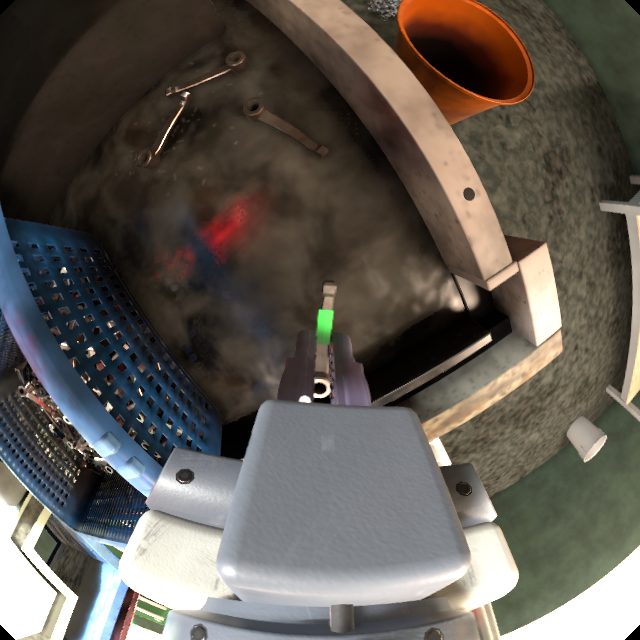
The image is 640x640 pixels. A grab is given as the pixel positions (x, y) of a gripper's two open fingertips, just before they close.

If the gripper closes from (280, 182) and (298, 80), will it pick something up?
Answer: No

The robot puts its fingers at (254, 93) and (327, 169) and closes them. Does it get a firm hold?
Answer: Yes

